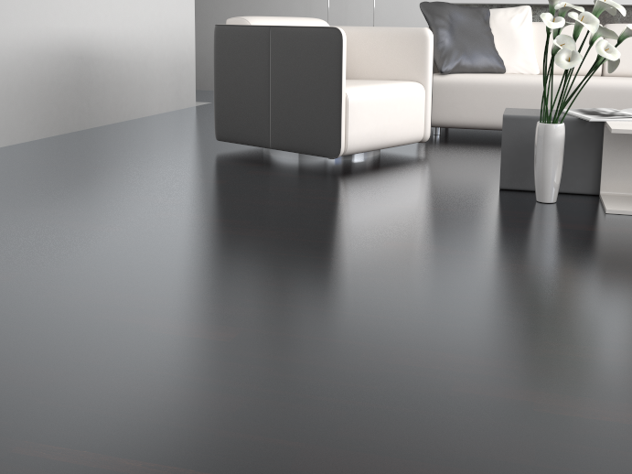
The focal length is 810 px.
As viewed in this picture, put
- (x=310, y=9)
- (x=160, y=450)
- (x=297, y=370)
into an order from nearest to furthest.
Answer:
(x=160, y=450)
(x=297, y=370)
(x=310, y=9)

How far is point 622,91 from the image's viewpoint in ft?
14.8

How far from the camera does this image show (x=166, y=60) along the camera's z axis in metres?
5.89

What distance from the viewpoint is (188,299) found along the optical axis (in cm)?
202

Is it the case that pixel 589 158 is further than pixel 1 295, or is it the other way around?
pixel 589 158

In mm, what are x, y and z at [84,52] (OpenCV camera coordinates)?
(-1419, -1130, 4898)

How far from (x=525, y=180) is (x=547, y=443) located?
6.83 ft

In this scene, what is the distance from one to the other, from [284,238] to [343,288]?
20.3 inches

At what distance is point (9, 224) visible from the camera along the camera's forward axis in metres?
2.71

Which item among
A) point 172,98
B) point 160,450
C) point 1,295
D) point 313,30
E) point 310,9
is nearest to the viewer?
point 160,450

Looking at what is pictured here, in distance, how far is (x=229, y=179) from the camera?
11.5 feet

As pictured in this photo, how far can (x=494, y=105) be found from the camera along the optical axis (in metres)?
4.71

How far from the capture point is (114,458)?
1.31m

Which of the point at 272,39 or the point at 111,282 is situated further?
the point at 272,39

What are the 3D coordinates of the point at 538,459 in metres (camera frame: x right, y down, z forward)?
(0.35, 0.35, 1.31)

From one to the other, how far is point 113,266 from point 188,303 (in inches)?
15.2

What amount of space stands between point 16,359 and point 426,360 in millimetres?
825

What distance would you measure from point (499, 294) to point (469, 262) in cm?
28

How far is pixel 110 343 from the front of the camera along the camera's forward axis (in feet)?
5.74

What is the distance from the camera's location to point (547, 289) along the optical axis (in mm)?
2104

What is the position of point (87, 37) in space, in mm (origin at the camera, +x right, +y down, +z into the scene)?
(-1408, -1229, 4906)

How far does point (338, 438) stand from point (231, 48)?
3.02 meters

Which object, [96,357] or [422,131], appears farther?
[422,131]
